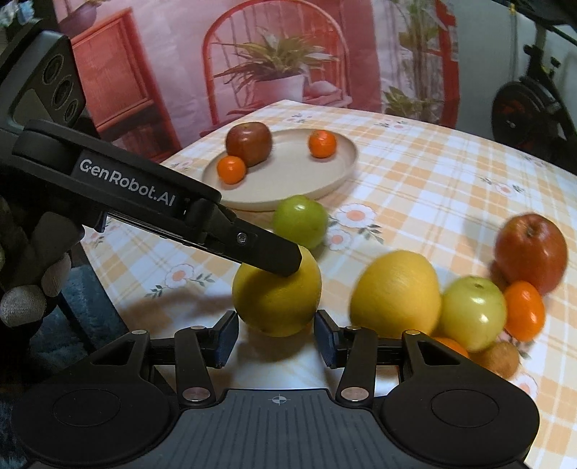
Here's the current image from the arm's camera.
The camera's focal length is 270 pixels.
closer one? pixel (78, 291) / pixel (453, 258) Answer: pixel (453, 258)
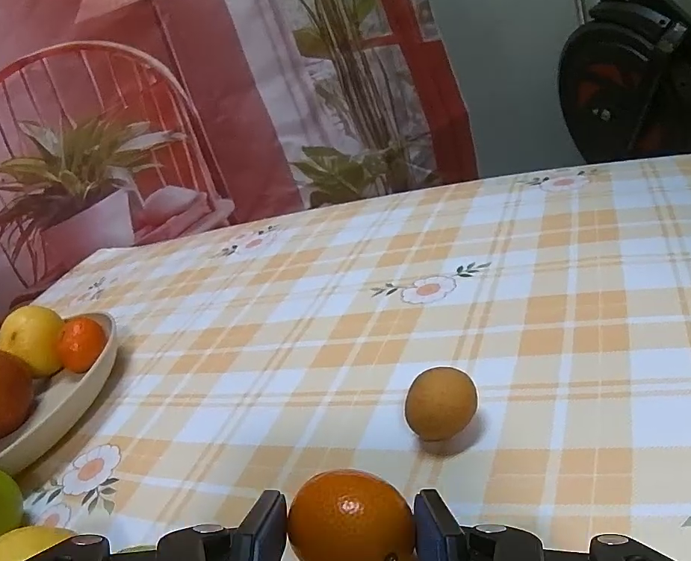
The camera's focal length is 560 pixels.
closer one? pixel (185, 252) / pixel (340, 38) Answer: pixel (185, 252)
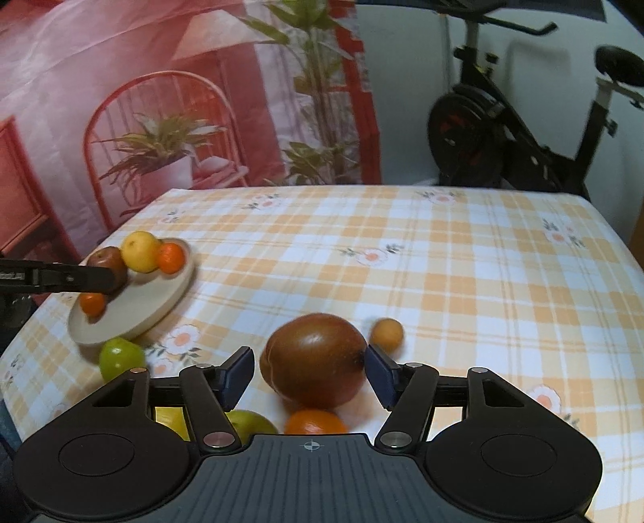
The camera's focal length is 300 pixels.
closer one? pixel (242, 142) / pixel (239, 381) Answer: pixel (239, 381)
